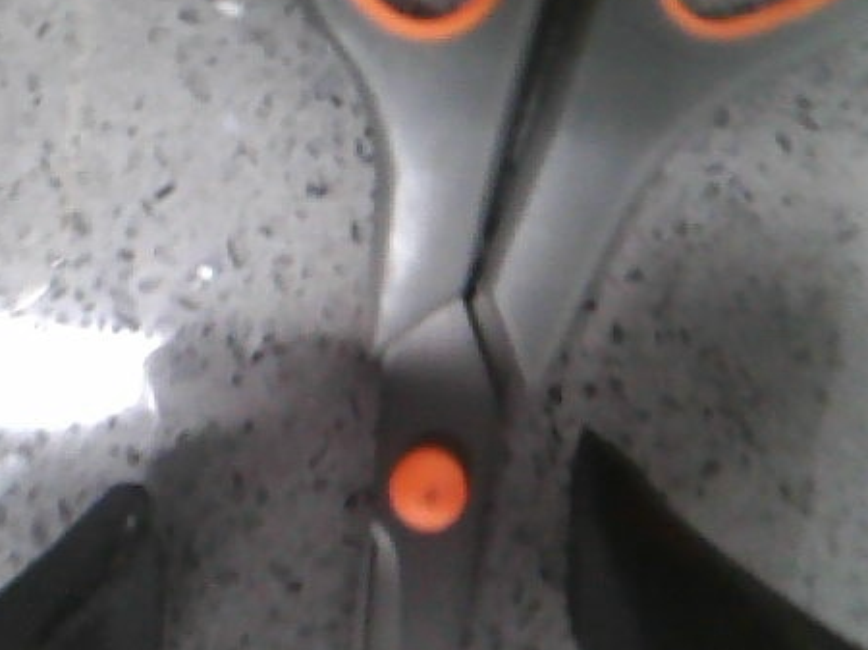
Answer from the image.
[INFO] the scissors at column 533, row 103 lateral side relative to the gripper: right
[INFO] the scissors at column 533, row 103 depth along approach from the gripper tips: 2 cm
